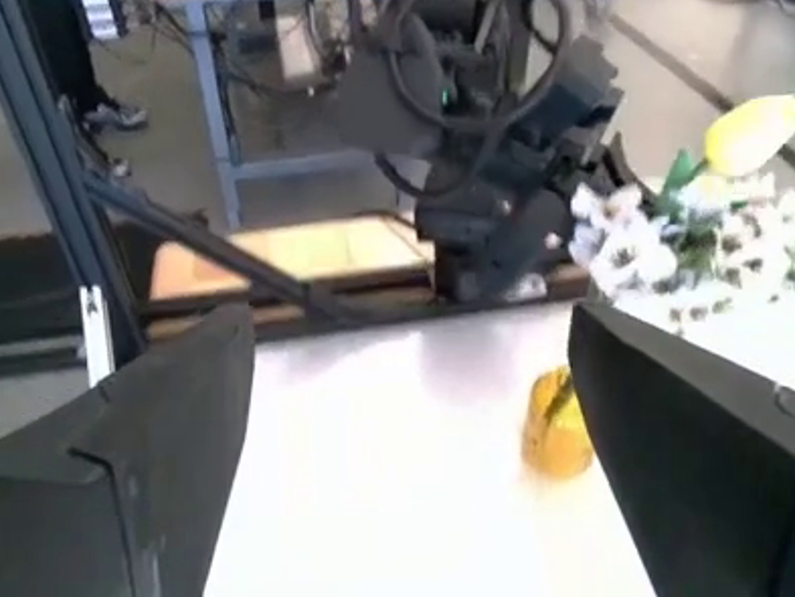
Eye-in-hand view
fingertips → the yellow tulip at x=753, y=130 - 328 mm
